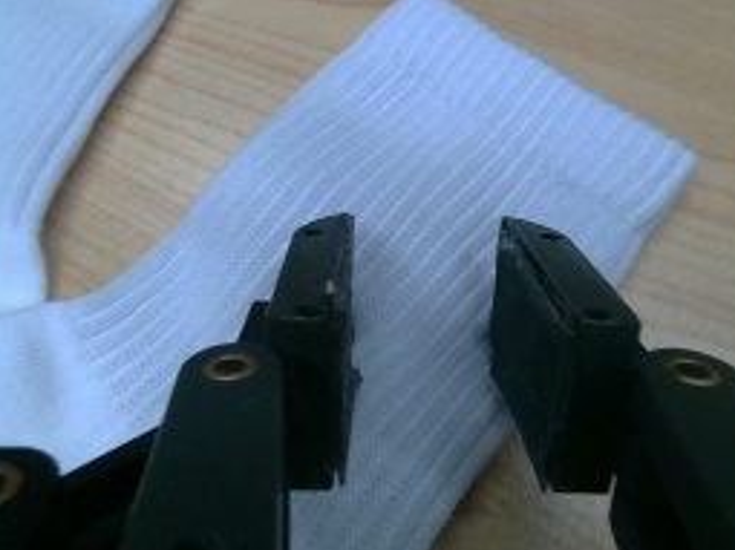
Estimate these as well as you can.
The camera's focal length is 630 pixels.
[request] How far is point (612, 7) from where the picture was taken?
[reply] 14.5 cm
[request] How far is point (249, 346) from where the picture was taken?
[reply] 7.2 cm
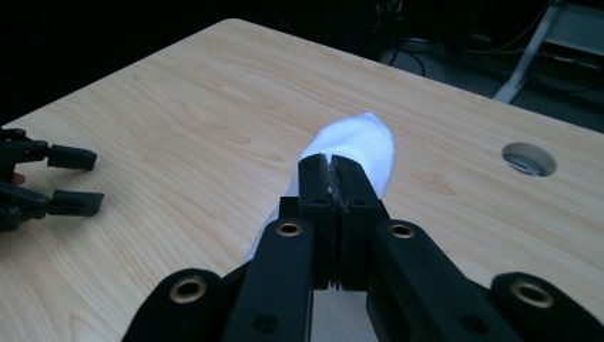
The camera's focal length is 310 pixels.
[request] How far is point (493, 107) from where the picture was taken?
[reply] 37.7 cm
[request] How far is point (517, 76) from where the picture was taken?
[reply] 135.6 cm
